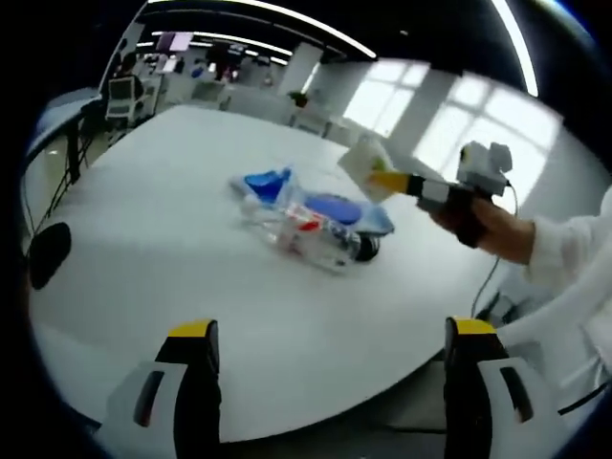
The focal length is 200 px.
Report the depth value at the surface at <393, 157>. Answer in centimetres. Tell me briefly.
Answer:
Estimated at 299.4 centimeters.
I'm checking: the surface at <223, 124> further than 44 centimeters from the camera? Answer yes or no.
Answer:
yes
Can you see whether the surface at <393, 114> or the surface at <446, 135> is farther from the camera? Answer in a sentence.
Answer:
The surface at <393, 114> is the farther one.
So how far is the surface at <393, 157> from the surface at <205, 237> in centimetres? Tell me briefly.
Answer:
328.3 centimeters
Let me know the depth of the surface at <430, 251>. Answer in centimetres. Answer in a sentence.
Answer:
The surface at <430, 251> sits about 53.2 centimeters away.
